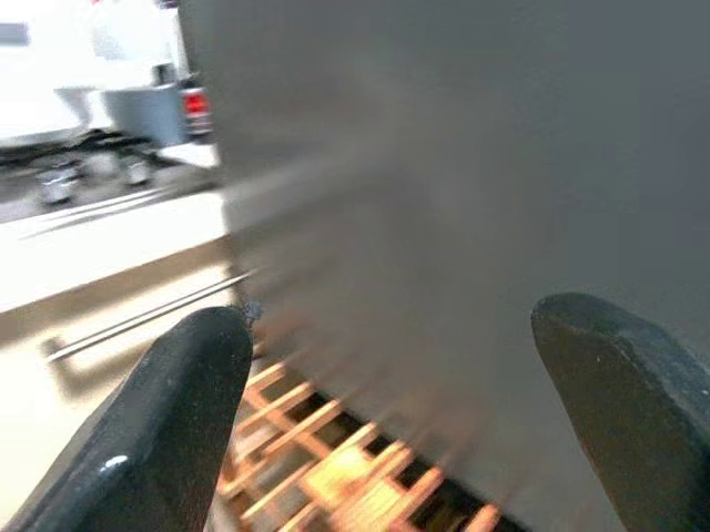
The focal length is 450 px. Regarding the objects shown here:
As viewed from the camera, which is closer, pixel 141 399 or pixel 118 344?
pixel 141 399

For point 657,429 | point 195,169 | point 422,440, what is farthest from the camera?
point 195,169

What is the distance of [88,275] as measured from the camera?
379 millimetres

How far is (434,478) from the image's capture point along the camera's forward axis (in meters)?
0.342

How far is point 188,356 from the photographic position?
0.235 feet

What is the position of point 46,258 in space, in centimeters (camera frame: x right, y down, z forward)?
(-24.8, -0.5, 35.3)

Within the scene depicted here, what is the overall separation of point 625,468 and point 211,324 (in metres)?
0.073

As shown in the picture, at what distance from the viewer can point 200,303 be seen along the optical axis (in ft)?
1.531

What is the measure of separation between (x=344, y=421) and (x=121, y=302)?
9.16 inches

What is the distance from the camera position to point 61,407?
0.402 metres

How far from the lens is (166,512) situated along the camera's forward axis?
0.201ft

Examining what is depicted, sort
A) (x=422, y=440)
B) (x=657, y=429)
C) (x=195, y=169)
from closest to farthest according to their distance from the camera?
1. (x=657, y=429)
2. (x=422, y=440)
3. (x=195, y=169)

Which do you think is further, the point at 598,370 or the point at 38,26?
the point at 38,26

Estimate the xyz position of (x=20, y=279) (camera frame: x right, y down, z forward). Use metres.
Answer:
(-0.262, 0.011, 0.346)

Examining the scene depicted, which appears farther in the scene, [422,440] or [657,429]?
[422,440]

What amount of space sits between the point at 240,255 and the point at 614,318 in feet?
1.343

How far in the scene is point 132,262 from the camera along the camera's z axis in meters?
0.400

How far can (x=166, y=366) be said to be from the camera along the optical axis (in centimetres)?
6.8

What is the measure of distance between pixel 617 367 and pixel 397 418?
0.303m

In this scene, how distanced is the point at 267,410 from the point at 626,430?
1.268 feet

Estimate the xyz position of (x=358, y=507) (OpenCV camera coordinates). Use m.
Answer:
(0.000, 0.176, 0.327)

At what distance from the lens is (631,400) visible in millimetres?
67

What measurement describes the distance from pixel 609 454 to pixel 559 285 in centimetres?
14.3
